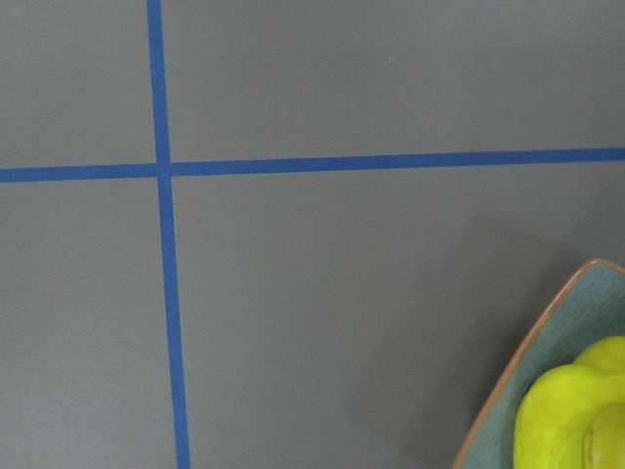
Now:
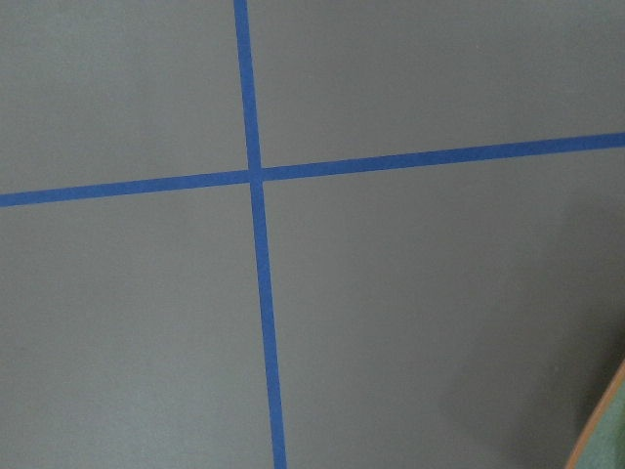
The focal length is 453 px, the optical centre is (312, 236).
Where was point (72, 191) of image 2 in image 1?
out of view
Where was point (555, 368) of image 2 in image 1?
[450, 369]
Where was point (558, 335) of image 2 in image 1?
[454, 338]
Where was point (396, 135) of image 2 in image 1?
[309, 138]
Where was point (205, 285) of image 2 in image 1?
[106, 282]
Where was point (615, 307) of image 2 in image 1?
[507, 312]
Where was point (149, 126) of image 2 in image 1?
[50, 111]
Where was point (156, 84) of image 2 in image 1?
[58, 67]
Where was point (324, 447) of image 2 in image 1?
[227, 448]
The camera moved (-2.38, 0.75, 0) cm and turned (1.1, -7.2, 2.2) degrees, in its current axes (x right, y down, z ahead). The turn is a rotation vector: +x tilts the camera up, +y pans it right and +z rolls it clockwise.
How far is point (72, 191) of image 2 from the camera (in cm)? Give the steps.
Match in image 1: out of view, so can't triangulate
Estimated depth ≈ 34.6 cm
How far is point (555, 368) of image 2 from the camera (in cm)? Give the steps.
Match in image 1: (450, 369)
Lens distortion: small
Corrected for the turn = (450, 369) rotated by (-1.1, 7.2, -2.2) degrees = (522, 378)
Parallax in x = 522 − 555 = -33 px
Pixels from centre = 522 − 312 = 210 px
Depth = (focal length × move right − pixels from centre × move ahead) ÷ parallax = (453 × (-2.38) − 210 × 0) ÷ (-33) = (-1078.14 − 0) ÷ (-33) = -1078.14 ÷ (-33) = 32.7 cm
